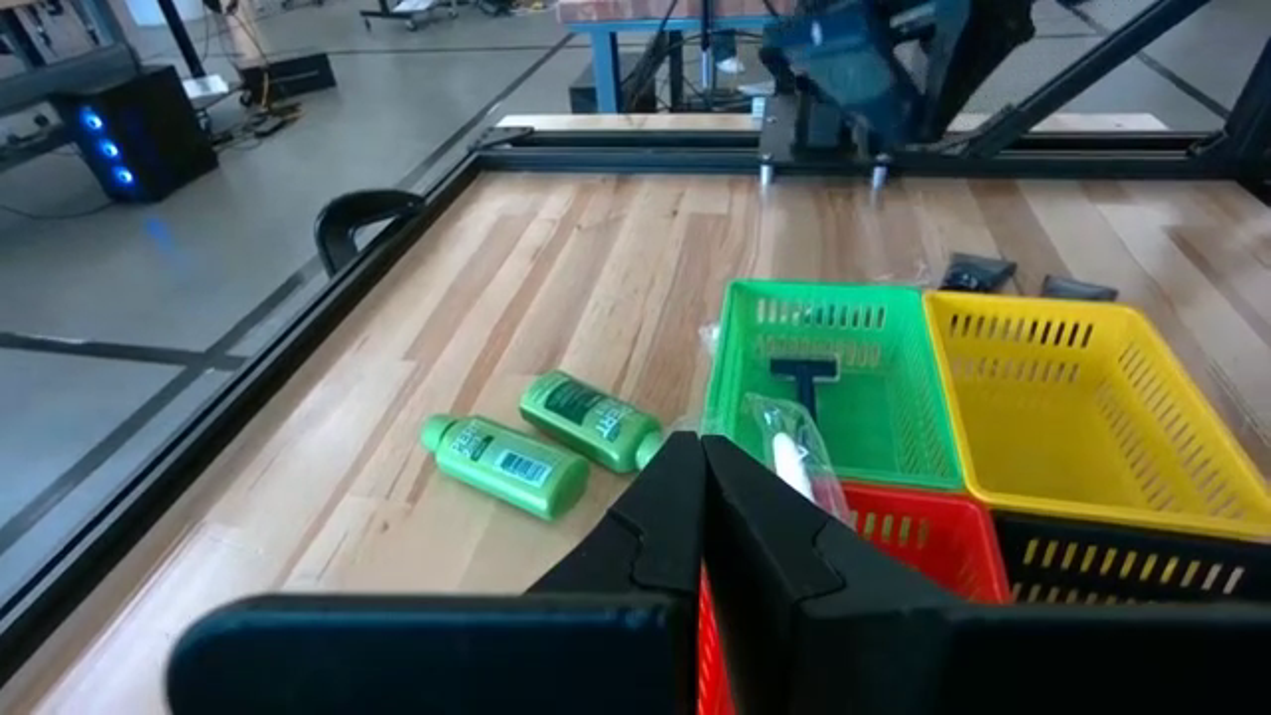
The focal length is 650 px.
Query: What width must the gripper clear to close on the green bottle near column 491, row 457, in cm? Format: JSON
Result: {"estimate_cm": 3}
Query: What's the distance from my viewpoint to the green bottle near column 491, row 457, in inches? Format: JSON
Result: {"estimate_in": 13}
